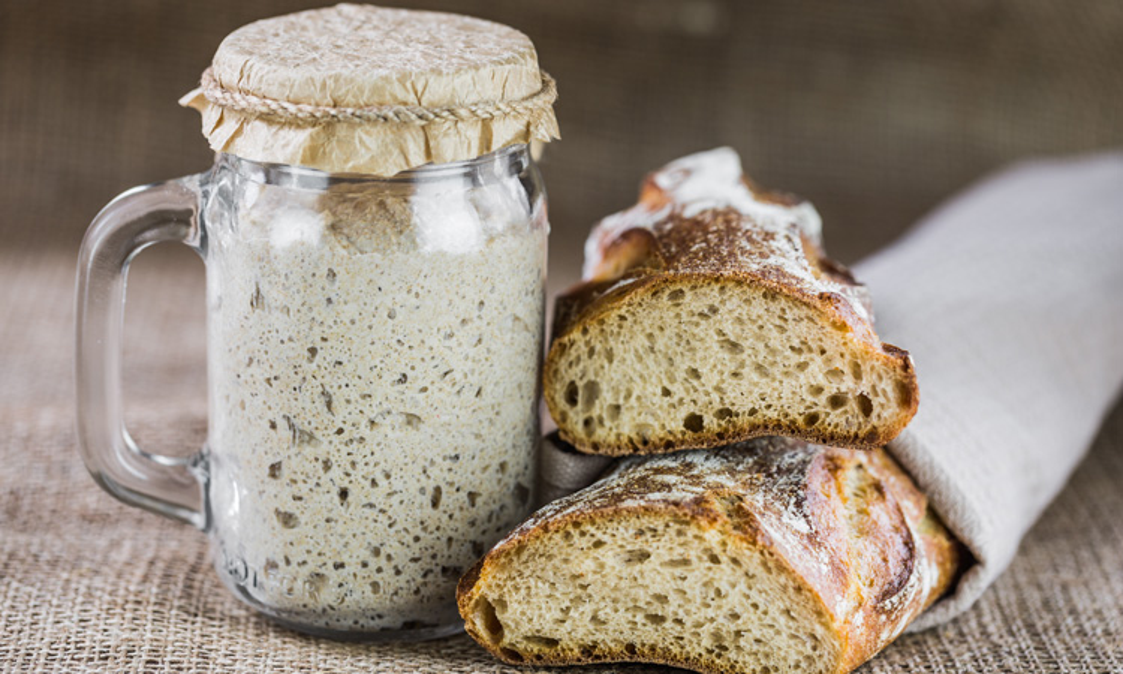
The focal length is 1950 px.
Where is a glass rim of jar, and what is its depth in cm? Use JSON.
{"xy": [406, 177], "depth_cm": 44.3}
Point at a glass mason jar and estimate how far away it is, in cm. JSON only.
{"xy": [339, 379], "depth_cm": 44.8}
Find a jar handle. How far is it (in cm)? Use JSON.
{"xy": [104, 351], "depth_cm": 48.2}
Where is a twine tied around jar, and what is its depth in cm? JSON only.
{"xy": [376, 110], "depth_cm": 42.6}
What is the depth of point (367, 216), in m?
0.441
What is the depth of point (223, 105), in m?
0.440
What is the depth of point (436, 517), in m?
0.465
